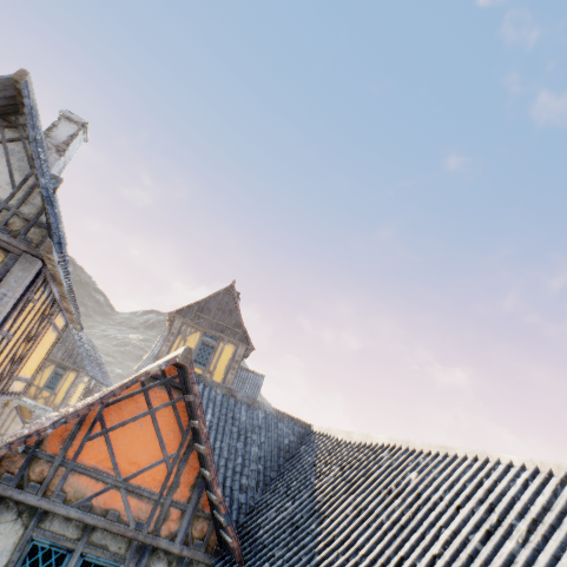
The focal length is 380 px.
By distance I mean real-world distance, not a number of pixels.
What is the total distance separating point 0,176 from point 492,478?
10.4m

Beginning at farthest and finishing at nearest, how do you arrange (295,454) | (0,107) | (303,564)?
(295,454) → (0,107) → (303,564)

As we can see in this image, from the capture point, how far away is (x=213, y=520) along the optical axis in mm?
7049

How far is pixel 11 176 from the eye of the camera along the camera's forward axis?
760 centimetres

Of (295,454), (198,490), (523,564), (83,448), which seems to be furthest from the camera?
(295,454)

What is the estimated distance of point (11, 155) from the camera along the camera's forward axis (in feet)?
25.4

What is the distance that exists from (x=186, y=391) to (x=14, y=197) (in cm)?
543

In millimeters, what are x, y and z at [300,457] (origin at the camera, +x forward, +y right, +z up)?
(9493, 364, -4201)

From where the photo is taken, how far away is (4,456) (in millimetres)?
5992

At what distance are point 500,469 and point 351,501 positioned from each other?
8.04 feet

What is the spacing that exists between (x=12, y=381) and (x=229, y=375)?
10833mm

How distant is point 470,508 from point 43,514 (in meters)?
6.69

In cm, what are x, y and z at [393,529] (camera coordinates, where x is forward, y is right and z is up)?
(570, 154, -348)

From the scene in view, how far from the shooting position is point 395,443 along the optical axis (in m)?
7.92

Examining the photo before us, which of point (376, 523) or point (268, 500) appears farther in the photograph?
point (268, 500)

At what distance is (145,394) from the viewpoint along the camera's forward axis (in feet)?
23.1

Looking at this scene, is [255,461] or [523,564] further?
[255,461]

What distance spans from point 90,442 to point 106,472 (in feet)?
1.88

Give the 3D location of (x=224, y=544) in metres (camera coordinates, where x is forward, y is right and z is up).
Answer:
(7.11, -1.10, -4.68)

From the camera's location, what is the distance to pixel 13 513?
6.29 meters

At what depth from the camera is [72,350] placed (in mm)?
26947

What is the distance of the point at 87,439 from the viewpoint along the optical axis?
6.50 m

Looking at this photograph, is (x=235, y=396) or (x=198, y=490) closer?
(x=198, y=490)
